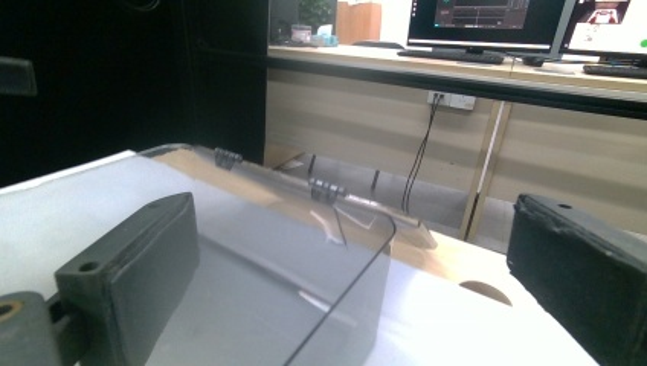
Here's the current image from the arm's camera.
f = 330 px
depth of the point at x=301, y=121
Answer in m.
1.66

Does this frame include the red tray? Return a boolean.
False

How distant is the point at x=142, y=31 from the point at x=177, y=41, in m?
0.13

